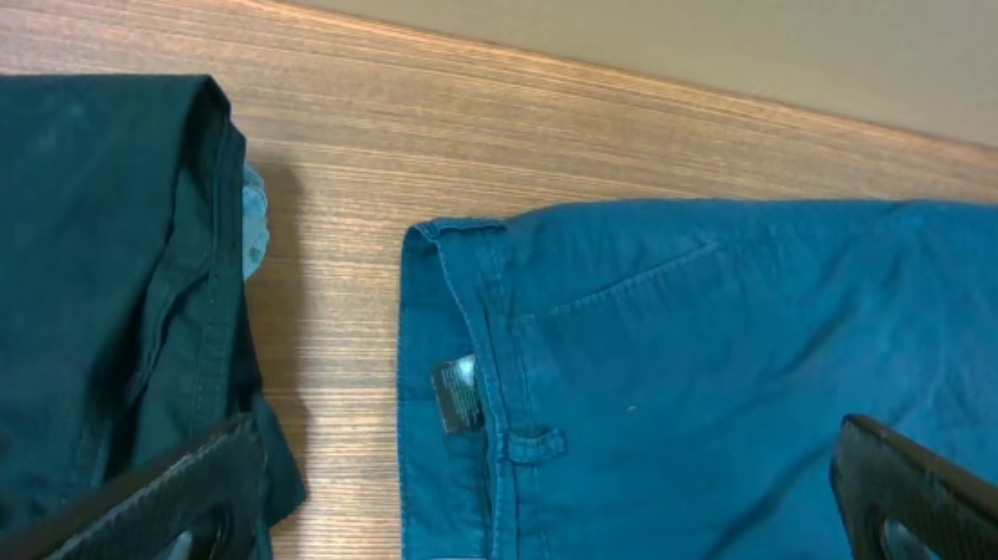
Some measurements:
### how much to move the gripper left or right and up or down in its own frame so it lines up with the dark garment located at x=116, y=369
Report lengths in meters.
left: 0.164 meters; down: 0.069 meters

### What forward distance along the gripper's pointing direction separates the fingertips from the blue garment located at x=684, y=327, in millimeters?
~214 millimeters

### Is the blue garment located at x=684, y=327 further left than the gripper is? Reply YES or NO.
NO

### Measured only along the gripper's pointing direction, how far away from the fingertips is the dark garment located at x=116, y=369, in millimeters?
~103 millimeters

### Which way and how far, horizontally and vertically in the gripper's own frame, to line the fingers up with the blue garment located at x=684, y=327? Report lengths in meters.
right: 0.076 meters; down: 0.127 meters

